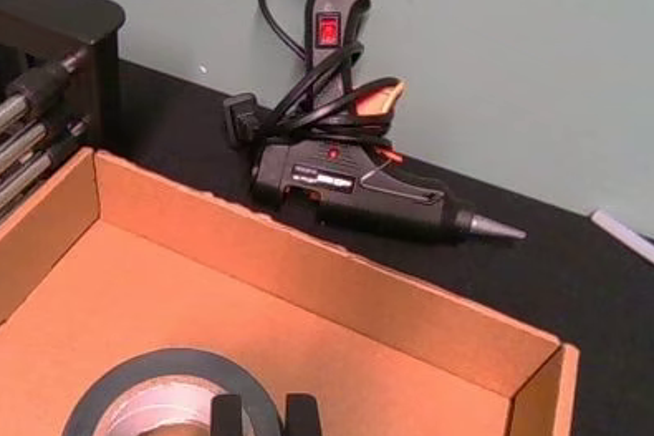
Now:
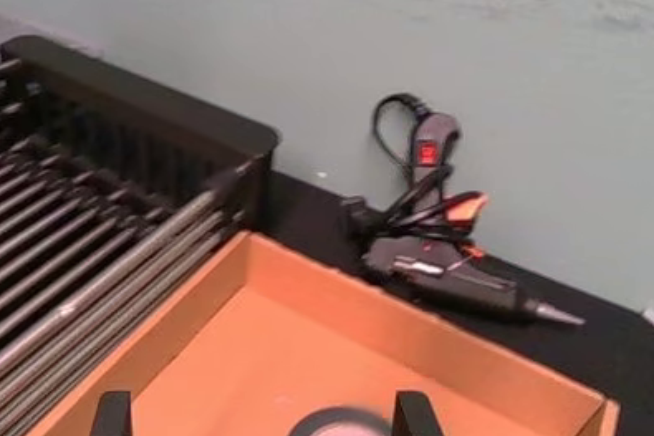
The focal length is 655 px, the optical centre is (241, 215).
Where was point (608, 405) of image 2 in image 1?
[566, 349]
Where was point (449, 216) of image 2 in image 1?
[359, 111]
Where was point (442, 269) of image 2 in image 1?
[352, 180]
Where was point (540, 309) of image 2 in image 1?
[473, 223]
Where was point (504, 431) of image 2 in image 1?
[431, 386]
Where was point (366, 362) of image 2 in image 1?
[259, 309]
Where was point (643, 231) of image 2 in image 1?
[596, 117]
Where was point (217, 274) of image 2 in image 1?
[50, 209]
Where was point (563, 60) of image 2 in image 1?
out of view
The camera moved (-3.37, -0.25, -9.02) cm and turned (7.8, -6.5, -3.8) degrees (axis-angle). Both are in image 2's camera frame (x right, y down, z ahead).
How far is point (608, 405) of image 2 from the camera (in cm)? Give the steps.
Same point in image 1: (566, 349)
Lens distortion: small
With the camera's turn undone = (566, 349) rotated by (-7.8, 6.5, 3.8) degrees = (667, 485)
Disparity in y = 485 - 405 = 80 px
Pixels from centre = 485 - 215 = 270 px
Depth = (focal length * move down - pixels from centre * move ahead) / disparity = (655 * (-0.25) - 270 * (-9.02)) / 80 = (-163.75 - (-2435.4)) / 80 = 2271.65 / 80 = 28.4 cm
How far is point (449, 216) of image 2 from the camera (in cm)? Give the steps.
Same point in image 1: (359, 111)
Lens distortion: small
With the camera's turn undone = (359, 111) rotated by (-7.8, 6.5, 3.8) degrees = (440, 210)
Disparity in x = 440 - 449 = -9 px, too small to triangulate
Depth by eye ~ 37.3 cm
